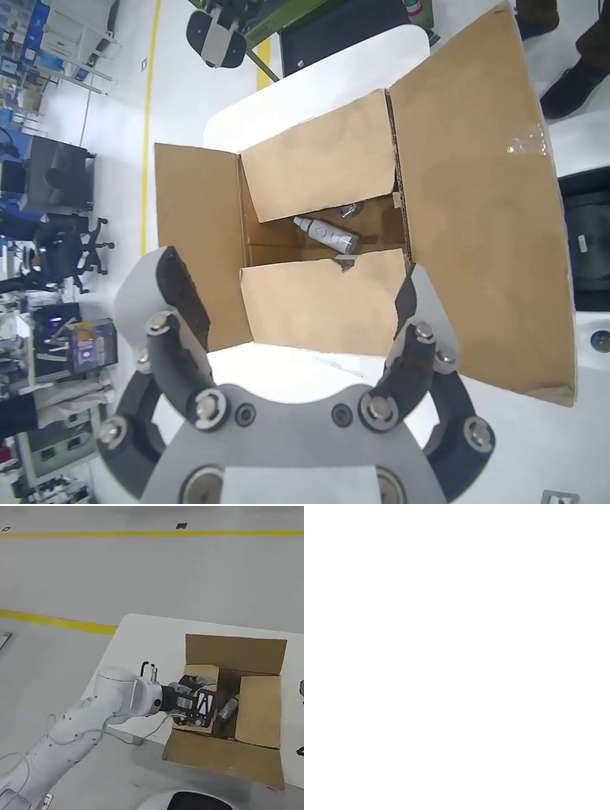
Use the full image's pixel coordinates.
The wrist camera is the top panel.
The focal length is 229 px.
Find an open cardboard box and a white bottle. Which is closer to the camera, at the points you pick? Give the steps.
Open cardboard box: pixel (477, 189), depth ≈ 17.4 cm
White bottle: pixel (325, 232), depth ≈ 41.8 cm
Compare the depths: 17.4 < 41.8
Closer: open cardboard box
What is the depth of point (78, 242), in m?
2.312
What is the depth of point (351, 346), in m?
0.268
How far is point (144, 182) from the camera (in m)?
2.144
